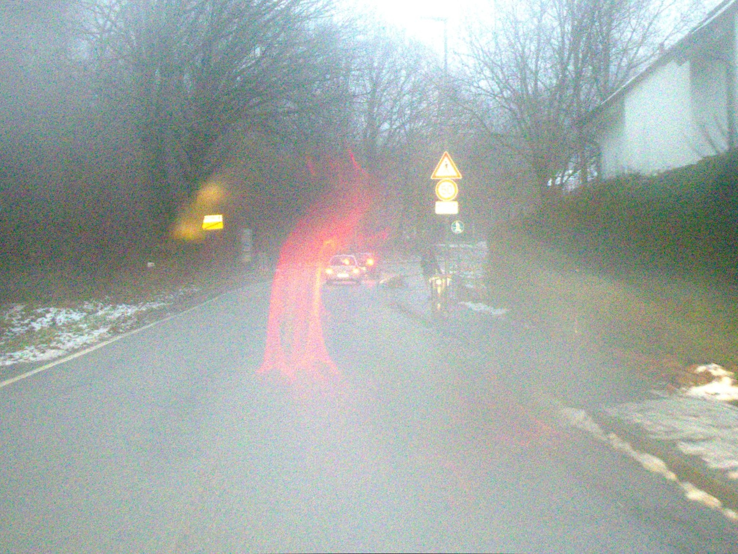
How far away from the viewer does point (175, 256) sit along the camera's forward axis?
2511 inches

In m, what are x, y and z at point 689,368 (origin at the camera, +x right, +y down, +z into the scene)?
(3.49, 0.99, 17.18)

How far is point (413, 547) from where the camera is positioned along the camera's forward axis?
8.26m

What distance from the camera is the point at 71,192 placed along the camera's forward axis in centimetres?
4226

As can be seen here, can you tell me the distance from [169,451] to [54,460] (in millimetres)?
1023

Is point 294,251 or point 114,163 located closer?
point 114,163

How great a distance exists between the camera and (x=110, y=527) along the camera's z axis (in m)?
8.95

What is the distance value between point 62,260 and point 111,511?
33099 millimetres

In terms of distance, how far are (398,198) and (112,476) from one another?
32.6 m

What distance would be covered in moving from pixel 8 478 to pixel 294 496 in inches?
81.7

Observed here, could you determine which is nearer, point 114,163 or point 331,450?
point 331,450

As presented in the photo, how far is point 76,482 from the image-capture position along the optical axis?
35.1 ft

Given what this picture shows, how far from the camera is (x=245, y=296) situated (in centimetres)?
6778

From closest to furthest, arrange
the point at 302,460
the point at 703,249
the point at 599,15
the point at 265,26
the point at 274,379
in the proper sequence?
the point at 302,460 < the point at 703,249 < the point at 274,379 < the point at 599,15 < the point at 265,26

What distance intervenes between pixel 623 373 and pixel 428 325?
2504 cm

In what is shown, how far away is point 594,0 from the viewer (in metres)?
44.5

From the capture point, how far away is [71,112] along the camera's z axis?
32.6 m

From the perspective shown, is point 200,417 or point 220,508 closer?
point 220,508

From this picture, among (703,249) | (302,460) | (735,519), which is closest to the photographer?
(735,519)

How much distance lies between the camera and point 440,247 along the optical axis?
1694 inches

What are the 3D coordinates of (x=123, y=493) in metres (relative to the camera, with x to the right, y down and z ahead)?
(-1.58, 1.38, 10.22)

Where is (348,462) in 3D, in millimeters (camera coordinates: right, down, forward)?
(-154, 1354, 11643)

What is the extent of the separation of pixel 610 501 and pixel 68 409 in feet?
24.5
